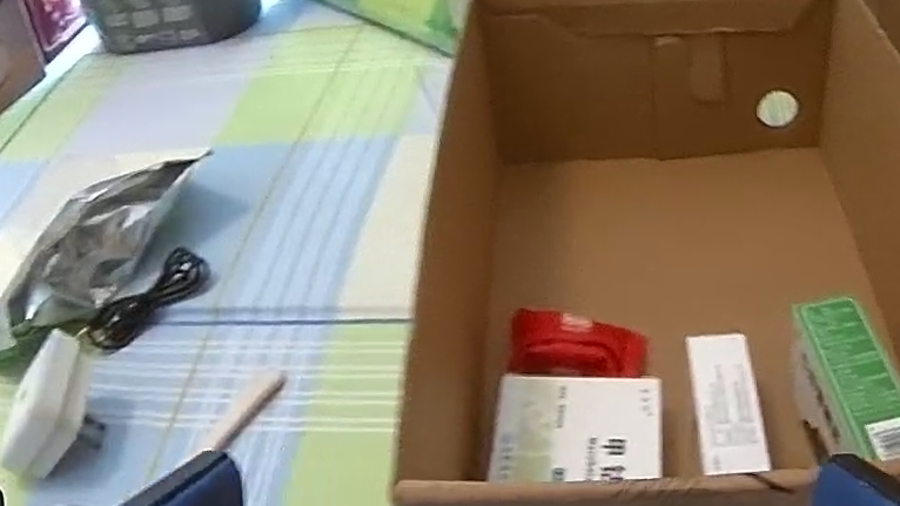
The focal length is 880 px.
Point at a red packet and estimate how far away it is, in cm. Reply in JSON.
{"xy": [579, 343], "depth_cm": 41.7}
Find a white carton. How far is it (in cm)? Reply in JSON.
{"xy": [579, 431], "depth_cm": 37.2}
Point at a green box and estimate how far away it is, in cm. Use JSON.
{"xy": [861, 396], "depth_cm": 33.2}
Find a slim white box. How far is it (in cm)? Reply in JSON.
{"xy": [726, 402], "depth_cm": 36.1}
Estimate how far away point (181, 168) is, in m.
0.519
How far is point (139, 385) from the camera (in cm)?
45.1
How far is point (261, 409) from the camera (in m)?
0.434
